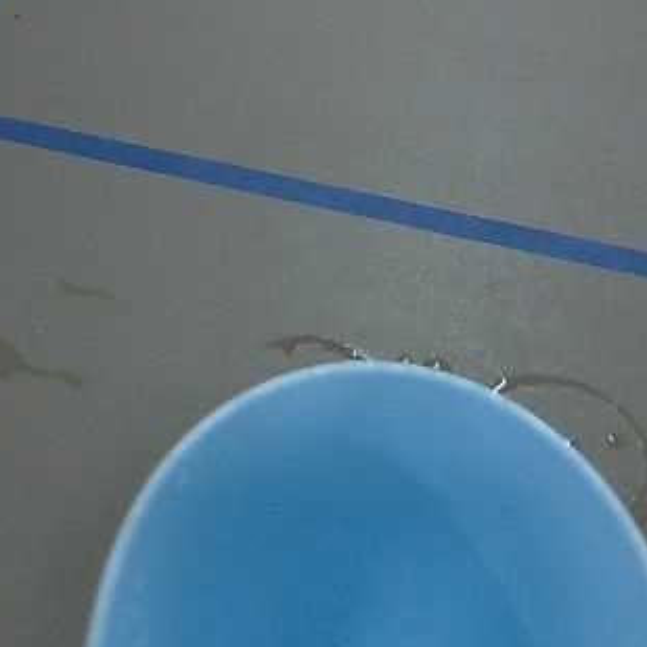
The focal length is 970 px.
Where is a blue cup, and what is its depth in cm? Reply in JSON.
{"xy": [369, 541], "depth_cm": 18.2}
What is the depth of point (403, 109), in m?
0.340
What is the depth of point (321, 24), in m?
0.368
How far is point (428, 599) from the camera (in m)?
0.185
